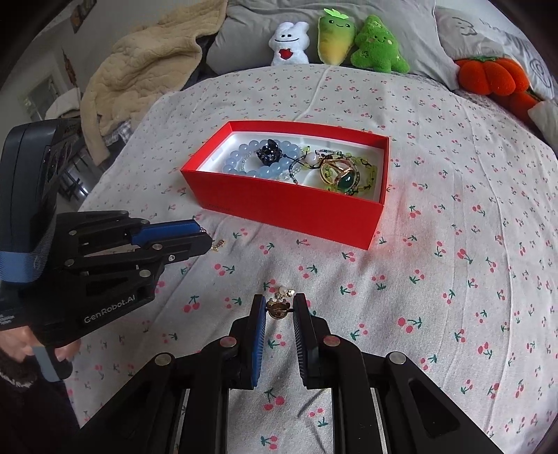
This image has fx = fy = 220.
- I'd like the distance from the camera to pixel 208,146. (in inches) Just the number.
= 7.8
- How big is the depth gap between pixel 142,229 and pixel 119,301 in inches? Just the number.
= 2.2
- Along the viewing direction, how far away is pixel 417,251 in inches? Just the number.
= 6.0
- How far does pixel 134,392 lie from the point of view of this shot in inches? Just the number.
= 1.8
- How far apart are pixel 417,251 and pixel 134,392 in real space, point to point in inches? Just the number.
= 7.8
